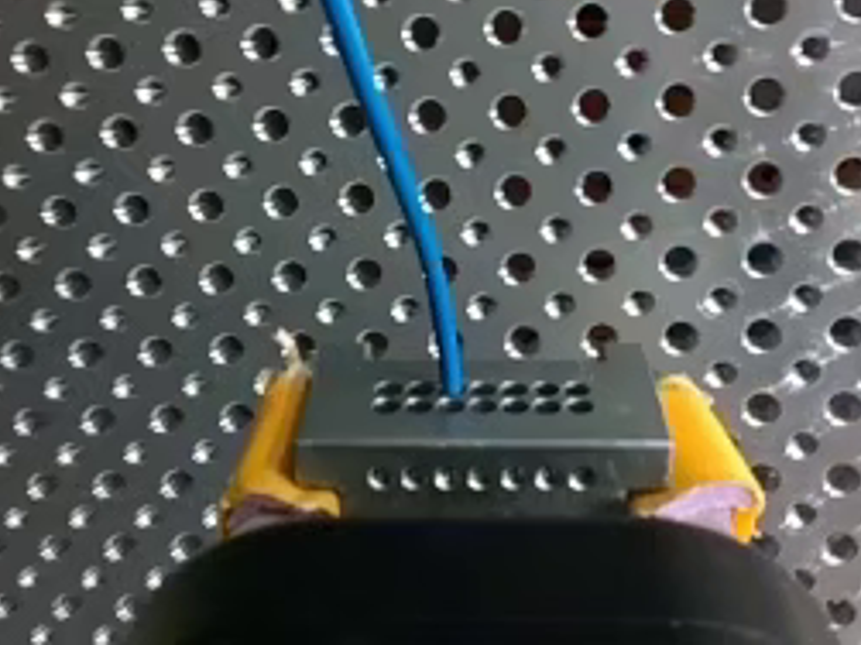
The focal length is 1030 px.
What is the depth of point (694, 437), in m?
0.119
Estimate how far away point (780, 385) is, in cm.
26.3
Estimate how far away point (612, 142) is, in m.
0.250
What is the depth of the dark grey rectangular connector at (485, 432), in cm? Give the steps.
Actual size ≈ 4.0 cm
Edge pixels: (299, 435), (666, 431)
Apparent size = √((666 - 299)² + (435 - 431)²) = 367 px
Depth = focal length × actual size / apparent size = 1030 × 4.0 / 367 = 11.2 cm
